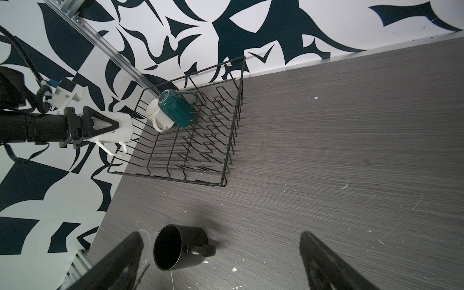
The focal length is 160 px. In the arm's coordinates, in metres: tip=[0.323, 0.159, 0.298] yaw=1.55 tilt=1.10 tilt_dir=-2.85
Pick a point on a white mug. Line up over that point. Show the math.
White mug: pixel (124, 129)
Where the gripper would land: (303, 249)
Error right in the picture ≈ -0.357 m
Error up in the picture ≈ 0.252 m
Picture right, in the arm's axes = (cos(yaw), sin(yaw)) = (cos(1.55), sin(1.55)) = (0.021, 1.000)
Picture up, in the arm's axes = (-sin(yaw), cos(yaw)) = (-1.000, 0.021)
Move = error right × picture right + error up × picture up = -0.357 × (0.021, 1.000) + 0.252 × (-1.000, 0.021) = (-0.259, -0.352) m
New position = tip + move = (0.323, 0.159) + (-0.259, -0.352) = (0.064, -0.193) m
Distance to move = √((-0.259)² + (-0.352)²) = 0.437 m
Already lined up (within 0.02 m)? 0.437 ≥ 0.02, so no
